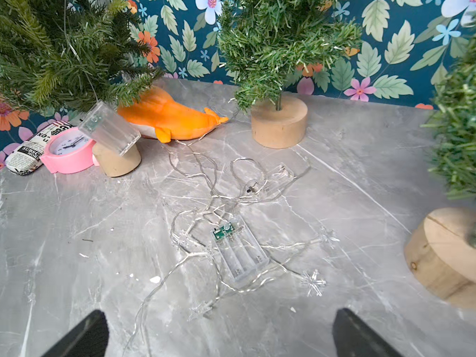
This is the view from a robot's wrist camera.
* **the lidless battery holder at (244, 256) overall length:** 8.0cm
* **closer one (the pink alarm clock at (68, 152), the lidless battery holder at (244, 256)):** The lidless battery holder
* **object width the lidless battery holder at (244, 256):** 5.5cm
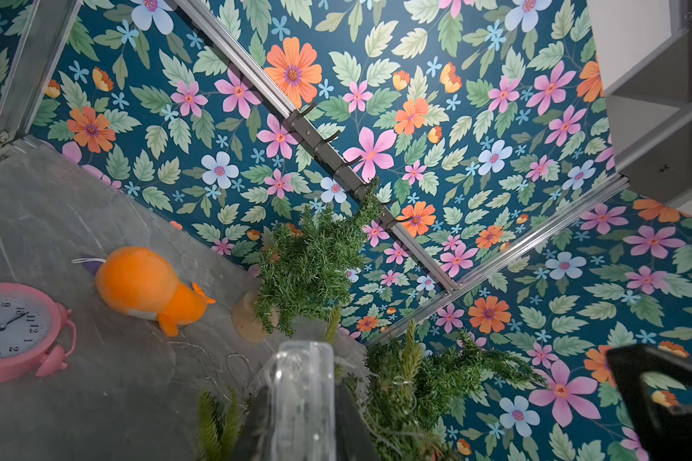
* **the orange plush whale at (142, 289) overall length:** 17.0cm
